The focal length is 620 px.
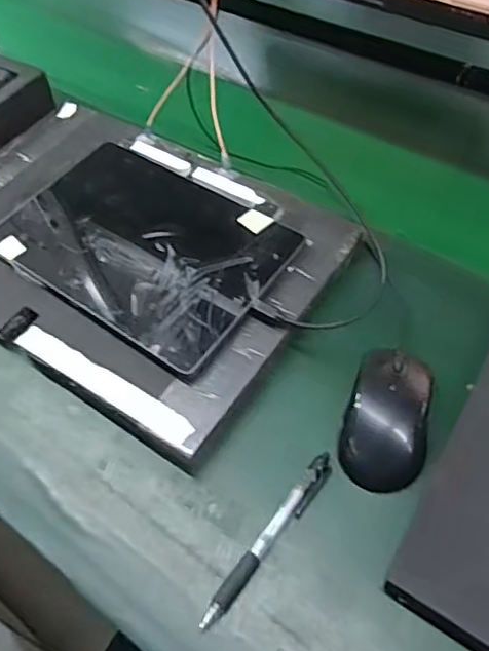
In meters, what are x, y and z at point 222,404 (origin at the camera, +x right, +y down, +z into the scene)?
(-0.016, 0.057, 0.473)

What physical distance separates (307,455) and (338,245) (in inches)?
7.27

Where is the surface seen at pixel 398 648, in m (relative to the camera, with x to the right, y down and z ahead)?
(0.095, 0.195, 0.406)

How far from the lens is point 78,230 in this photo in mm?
555

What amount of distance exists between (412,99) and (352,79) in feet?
0.294

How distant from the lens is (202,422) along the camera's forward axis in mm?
466

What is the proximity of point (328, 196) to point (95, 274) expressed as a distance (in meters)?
0.238

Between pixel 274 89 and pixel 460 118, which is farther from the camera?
pixel 274 89

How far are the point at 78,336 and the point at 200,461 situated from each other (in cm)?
14.5

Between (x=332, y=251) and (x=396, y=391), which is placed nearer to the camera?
(x=396, y=391)

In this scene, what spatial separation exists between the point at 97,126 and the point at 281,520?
17.62 inches

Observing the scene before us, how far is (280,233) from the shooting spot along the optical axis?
1.773 feet

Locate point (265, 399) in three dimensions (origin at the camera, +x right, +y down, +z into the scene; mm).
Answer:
(17, 58, 507)

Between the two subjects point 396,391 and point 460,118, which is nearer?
point 396,391

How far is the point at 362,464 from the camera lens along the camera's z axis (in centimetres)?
45.7

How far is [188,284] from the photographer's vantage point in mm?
520

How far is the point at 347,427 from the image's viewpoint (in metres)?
0.465

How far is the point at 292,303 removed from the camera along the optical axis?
1.698 feet

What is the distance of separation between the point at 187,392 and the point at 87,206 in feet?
0.695

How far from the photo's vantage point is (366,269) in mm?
558

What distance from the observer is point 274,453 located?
0.481 metres

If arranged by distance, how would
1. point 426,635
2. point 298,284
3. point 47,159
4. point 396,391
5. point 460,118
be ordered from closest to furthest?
point 426,635 < point 396,391 < point 298,284 < point 47,159 < point 460,118

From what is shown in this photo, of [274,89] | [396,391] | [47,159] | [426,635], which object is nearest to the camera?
[426,635]
